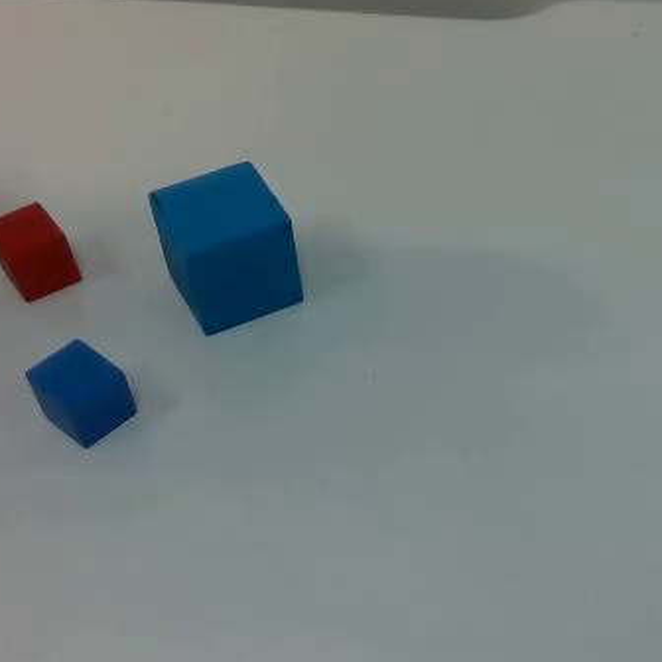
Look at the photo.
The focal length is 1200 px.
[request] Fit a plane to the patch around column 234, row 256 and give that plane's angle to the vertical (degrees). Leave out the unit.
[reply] 3
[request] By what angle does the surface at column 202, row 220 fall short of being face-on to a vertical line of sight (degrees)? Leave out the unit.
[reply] 1
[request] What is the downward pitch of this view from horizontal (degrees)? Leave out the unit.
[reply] 43
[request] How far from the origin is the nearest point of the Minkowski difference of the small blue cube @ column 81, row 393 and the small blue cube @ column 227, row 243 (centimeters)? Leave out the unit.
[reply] 4.6
